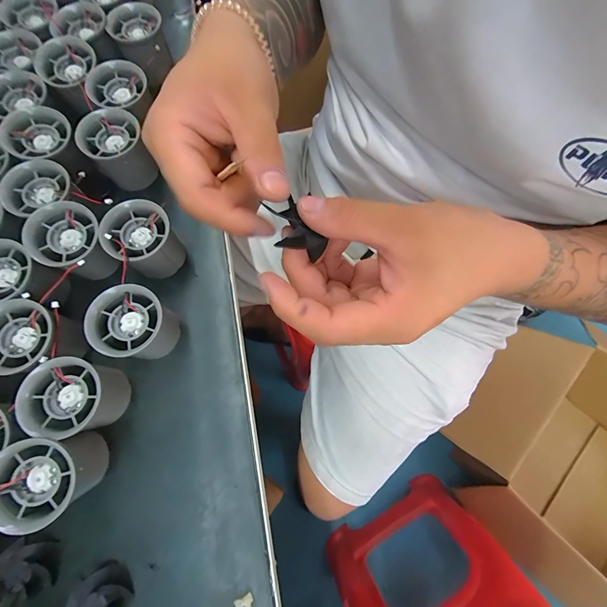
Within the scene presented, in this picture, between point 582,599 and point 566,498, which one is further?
point 566,498

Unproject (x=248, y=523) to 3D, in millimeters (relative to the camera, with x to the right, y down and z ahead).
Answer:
(-44, 175, 246)

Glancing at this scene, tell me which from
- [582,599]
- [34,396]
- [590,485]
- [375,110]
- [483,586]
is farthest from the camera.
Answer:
[590,485]

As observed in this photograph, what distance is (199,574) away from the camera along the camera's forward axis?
0.236 meters

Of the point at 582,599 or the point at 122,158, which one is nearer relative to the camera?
the point at 122,158

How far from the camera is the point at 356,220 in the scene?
0.156 m

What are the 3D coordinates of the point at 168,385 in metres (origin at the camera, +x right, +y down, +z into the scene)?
(-0.121, 0.073, 0.276)

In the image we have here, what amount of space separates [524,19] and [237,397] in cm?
31.0

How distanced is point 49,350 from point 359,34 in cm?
33.4

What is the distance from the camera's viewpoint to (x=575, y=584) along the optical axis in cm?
89.1

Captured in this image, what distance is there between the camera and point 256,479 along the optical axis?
25.6 cm

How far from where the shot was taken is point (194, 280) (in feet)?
1.003

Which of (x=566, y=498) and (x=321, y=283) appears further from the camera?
(x=566, y=498)

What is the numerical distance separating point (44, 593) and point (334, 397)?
1.085 feet

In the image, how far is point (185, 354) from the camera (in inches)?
11.29

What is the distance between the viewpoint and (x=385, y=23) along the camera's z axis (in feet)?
0.697

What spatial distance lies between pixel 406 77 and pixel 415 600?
119.2 cm

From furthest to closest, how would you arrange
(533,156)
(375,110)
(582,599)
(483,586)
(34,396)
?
(582,599)
(483,586)
(375,110)
(34,396)
(533,156)

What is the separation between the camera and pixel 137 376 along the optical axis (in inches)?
10.91

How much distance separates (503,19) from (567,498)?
140.0cm

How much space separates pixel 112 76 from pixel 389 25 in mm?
269

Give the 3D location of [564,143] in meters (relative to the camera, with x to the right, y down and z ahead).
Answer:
(0.154, -0.094, 0.182)

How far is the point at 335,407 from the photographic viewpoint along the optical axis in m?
0.439
